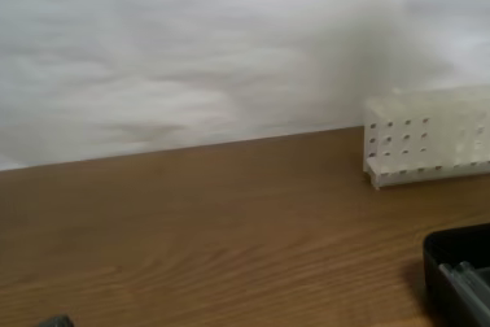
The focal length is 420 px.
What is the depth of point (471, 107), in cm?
46.6
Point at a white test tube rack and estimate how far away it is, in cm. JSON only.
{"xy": [445, 139], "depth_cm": 47.9}
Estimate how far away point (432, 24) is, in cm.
59.8
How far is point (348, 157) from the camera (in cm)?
56.7
